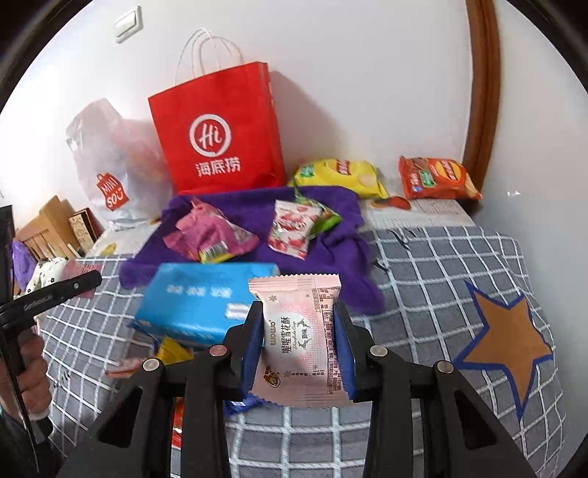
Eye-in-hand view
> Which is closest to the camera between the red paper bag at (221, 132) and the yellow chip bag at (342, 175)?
The red paper bag
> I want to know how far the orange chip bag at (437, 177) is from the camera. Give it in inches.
Roughly 15.7 inches
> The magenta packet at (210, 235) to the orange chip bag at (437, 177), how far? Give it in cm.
Roughly 45.1 centimeters
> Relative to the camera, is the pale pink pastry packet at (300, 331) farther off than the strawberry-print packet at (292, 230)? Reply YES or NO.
NO
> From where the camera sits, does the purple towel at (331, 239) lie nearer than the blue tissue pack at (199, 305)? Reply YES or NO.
NO
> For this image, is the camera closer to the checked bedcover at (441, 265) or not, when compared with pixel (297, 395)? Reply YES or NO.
NO
